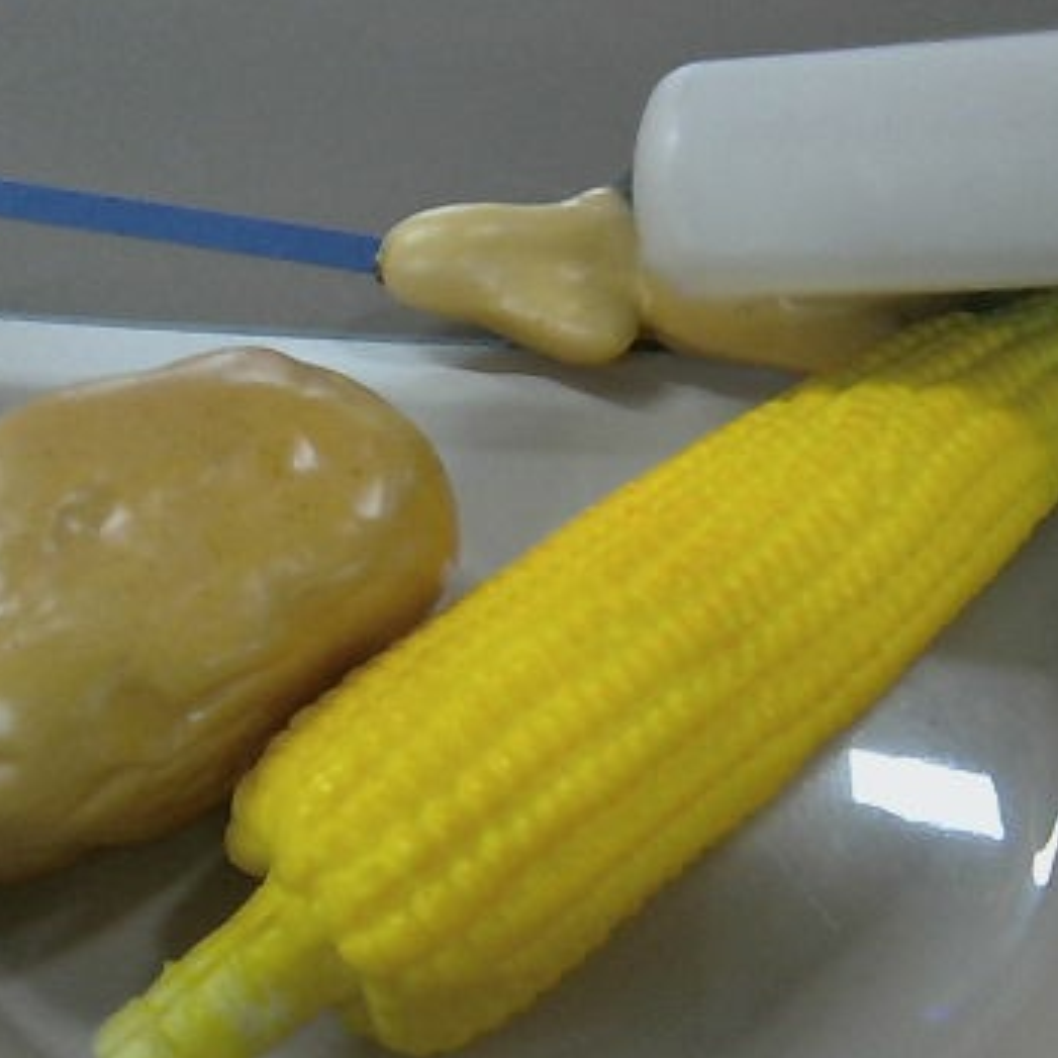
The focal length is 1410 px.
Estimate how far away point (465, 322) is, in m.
0.275
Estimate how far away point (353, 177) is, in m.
0.296
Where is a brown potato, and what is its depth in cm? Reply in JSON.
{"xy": [156, 556], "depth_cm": 18.7}
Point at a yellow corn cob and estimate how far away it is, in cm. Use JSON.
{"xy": [459, 820], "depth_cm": 17.4}
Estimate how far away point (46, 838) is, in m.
0.188
